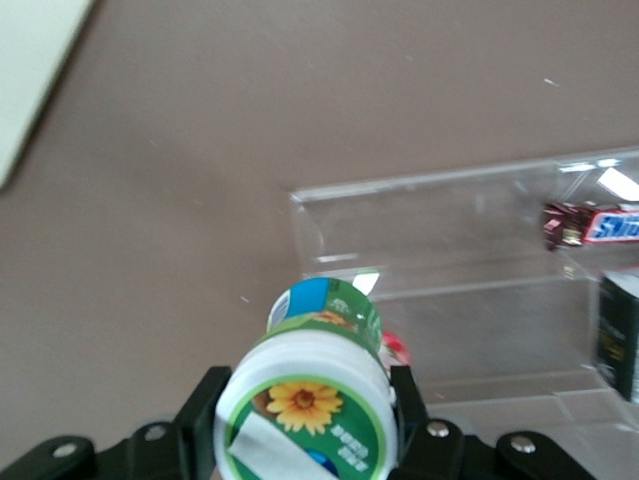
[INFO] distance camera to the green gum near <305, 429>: 0.129 metres
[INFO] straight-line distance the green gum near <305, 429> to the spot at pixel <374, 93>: 0.336 metres
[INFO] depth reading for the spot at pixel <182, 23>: 0.412 metres
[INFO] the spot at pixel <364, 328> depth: 0.171 metres
